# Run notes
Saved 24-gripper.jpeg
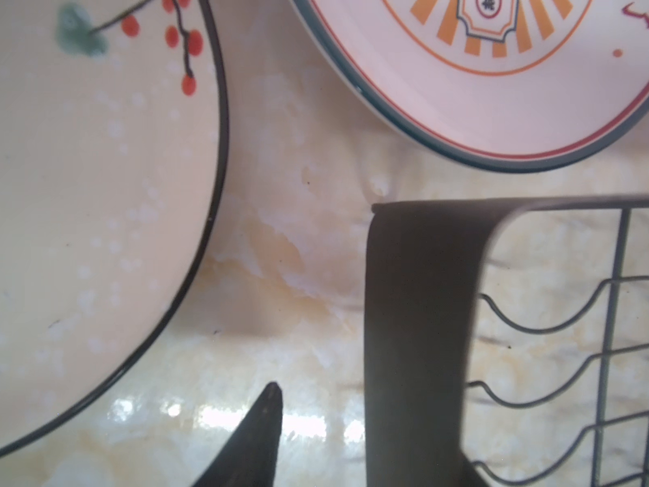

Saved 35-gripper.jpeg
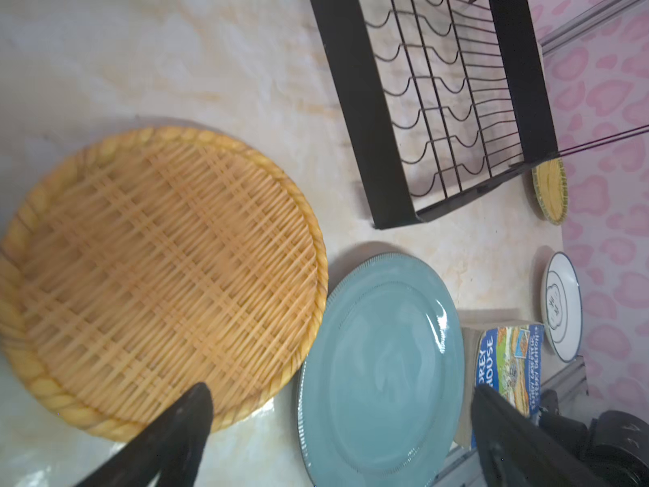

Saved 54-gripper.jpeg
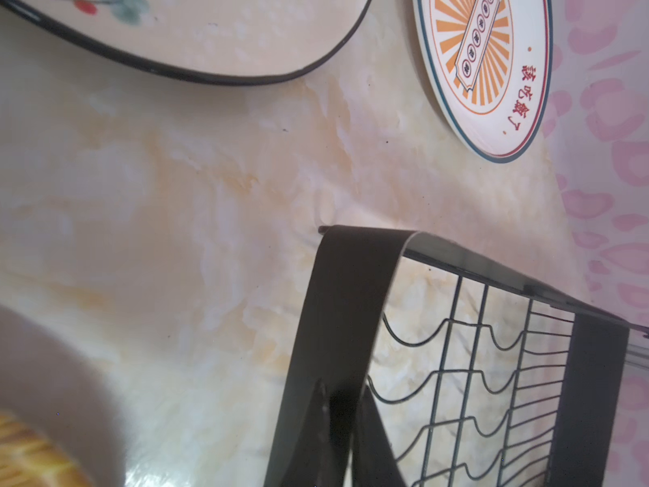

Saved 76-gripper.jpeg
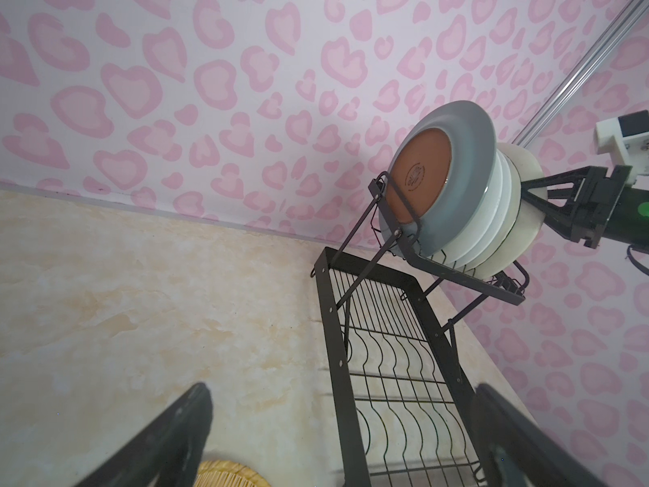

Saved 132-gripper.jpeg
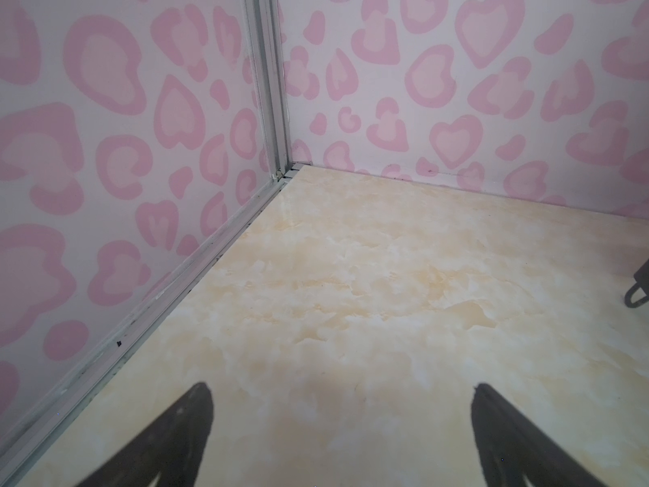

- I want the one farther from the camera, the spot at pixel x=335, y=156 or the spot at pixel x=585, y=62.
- It would be the spot at pixel x=335, y=156.
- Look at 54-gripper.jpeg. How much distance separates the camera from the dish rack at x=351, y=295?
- I'd estimate 9.3 centimeters.
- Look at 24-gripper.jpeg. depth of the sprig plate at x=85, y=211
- About 9.5 centimeters from the camera.
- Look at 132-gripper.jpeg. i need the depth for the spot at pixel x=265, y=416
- The depth is 19.2 centimeters.
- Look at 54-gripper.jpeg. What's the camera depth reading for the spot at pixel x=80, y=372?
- That's 10.4 centimeters.
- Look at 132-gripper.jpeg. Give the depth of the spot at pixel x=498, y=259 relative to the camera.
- The camera is 29.3 centimeters from the spot at pixel x=498, y=259.
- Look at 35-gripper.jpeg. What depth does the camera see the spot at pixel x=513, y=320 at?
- Depth: 41.4 centimeters.
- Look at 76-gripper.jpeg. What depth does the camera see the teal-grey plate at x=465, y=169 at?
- Somewhere near 31.7 centimeters.
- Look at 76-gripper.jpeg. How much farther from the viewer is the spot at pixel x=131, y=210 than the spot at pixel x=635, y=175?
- The spot at pixel x=131, y=210 sits 24.2 centimeters further back.
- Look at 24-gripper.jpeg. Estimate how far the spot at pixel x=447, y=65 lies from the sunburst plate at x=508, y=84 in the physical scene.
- Roughly 3.0 centimeters in a straight line.
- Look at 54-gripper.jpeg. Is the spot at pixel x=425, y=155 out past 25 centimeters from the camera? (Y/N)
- N.
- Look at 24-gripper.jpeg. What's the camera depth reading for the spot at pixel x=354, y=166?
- 11.4 centimeters, roughly.
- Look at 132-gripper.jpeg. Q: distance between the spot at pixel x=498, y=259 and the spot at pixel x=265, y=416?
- Roughly 27.2 centimeters in a straight line.
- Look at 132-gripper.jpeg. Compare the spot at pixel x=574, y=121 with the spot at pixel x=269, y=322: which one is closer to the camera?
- The spot at pixel x=269, y=322 is nearer the lens.
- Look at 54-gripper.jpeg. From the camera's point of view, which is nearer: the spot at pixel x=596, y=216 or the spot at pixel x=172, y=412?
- That would be the spot at pixel x=172, y=412.
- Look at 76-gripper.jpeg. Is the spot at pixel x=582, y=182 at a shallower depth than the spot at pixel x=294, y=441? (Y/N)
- Y.
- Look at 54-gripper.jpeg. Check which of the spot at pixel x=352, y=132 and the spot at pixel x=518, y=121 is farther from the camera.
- It's the spot at pixel x=518, y=121.
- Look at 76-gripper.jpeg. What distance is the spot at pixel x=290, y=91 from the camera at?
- It's about 50.7 centimeters away.
